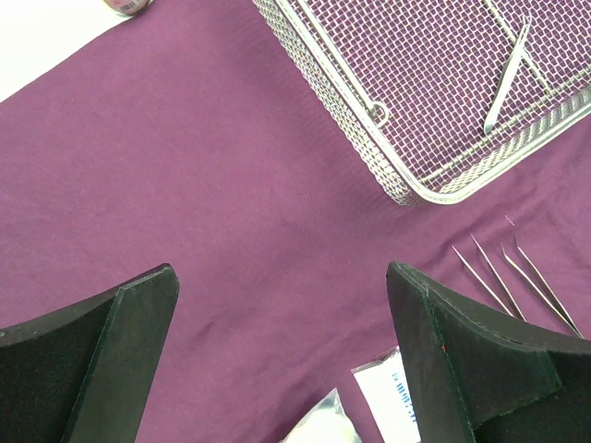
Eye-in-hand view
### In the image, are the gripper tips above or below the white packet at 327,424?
Above.

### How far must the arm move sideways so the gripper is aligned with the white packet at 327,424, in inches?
1.0 inches right.

